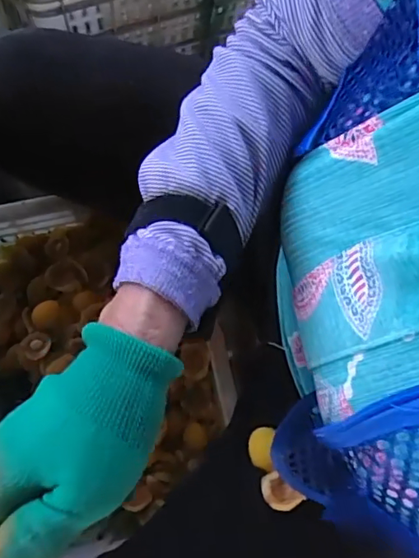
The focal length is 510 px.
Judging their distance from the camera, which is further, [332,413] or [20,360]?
[20,360]

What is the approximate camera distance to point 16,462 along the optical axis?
217 mm

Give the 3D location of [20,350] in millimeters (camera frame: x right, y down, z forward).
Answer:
(-197, 73, 520)

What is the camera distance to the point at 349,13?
0.251 metres

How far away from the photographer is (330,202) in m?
0.258

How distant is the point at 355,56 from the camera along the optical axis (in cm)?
26.9

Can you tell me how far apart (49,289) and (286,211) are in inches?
12.36

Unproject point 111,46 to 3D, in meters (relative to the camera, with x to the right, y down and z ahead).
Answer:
(-0.077, -0.182, 0.385)

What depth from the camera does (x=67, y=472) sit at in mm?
209

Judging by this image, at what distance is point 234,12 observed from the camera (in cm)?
70.1

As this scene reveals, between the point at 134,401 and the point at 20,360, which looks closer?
the point at 134,401

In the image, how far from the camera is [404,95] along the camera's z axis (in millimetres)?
221

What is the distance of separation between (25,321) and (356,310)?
0.378 meters

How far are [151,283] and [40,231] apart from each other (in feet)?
1.110

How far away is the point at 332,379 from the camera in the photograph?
10.25 inches

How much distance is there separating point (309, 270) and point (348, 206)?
0.134 ft

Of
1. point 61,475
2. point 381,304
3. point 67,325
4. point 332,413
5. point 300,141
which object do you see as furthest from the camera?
point 67,325

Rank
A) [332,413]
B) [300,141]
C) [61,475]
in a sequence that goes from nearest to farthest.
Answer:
1. [61,475]
2. [332,413]
3. [300,141]

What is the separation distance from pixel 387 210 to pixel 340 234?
0.028 meters

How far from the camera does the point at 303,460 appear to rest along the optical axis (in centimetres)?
35.4

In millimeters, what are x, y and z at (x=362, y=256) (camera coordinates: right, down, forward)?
(69, -11, 239)

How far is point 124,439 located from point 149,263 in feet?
0.266

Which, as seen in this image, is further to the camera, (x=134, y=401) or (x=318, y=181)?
(x=318, y=181)
